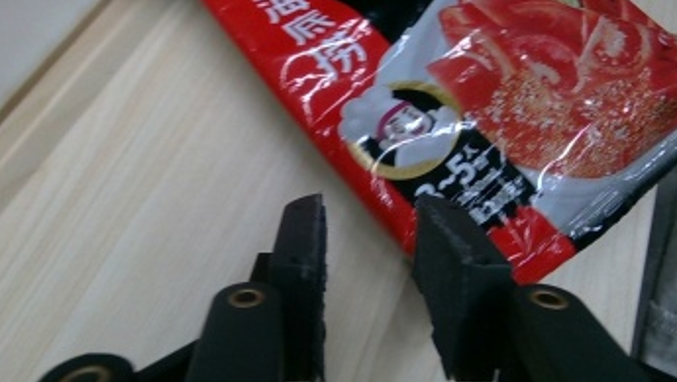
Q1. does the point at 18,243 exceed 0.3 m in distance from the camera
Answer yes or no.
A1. no

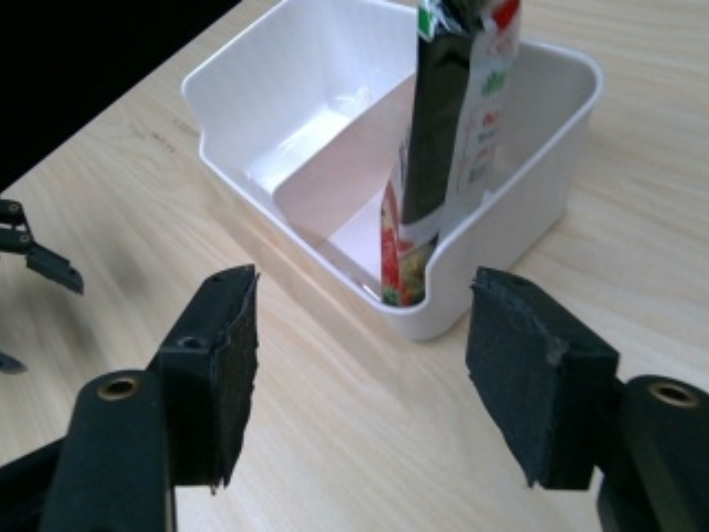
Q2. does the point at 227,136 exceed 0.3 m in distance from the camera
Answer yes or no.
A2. yes

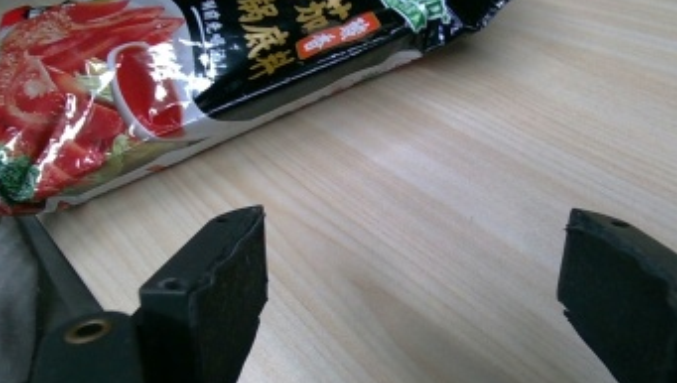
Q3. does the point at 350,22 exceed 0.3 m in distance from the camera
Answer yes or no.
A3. no

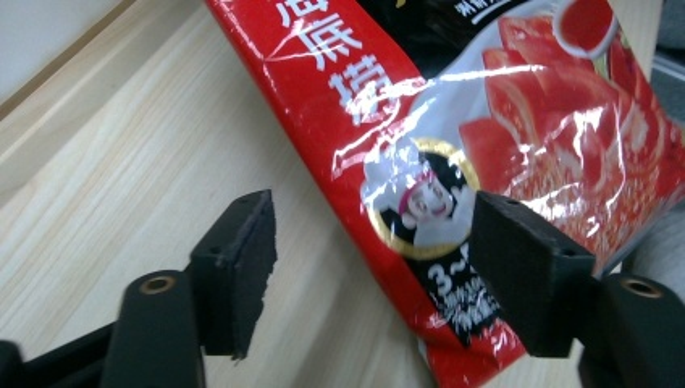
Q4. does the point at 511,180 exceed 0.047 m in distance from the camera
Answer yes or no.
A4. yes

